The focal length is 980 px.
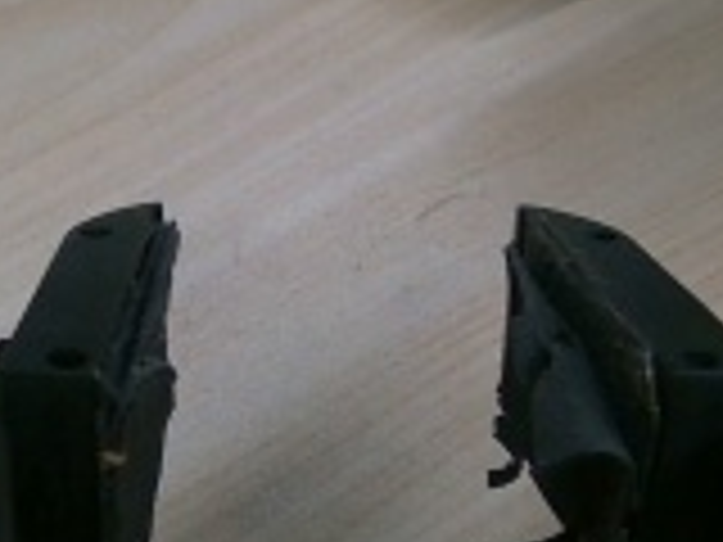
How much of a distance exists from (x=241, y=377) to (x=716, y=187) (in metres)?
0.081

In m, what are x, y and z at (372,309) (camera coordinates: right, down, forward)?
(0.001, 0.005, 0.142)

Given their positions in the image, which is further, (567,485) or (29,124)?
(29,124)

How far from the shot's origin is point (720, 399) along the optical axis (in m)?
0.074

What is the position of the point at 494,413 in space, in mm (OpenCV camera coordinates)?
(18, 19, 137)

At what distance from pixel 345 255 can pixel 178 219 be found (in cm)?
2.6

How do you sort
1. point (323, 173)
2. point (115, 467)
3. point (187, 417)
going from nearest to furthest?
1. point (115, 467)
2. point (187, 417)
3. point (323, 173)

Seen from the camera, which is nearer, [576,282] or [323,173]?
[576,282]

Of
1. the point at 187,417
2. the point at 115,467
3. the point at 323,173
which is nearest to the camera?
the point at 115,467

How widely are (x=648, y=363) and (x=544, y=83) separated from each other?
9.8cm

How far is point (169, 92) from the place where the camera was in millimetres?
156

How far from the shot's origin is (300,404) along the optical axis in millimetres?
134

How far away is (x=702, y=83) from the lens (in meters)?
0.170

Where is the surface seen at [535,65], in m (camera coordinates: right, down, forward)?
(0.029, -0.035, 0.168)

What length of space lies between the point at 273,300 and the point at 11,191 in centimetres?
4.3

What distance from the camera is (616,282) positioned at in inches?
3.39

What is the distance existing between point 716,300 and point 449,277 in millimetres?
39

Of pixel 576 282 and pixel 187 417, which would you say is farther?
pixel 187 417

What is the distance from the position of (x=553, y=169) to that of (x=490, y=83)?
19mm

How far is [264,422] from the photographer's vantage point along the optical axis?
5.20 inches

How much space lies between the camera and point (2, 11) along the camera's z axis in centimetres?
16.0

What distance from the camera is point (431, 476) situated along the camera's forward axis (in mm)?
132

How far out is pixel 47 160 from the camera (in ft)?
0.482
